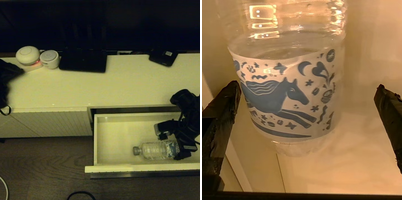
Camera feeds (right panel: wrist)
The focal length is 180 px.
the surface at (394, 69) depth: 14.8 centimeters
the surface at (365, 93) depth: 16.5 centimeters
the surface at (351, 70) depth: 15.3 centimeters
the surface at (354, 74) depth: 15.5 centimeters
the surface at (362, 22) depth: 13.0 centimeters
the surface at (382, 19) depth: 12.7 centimeters
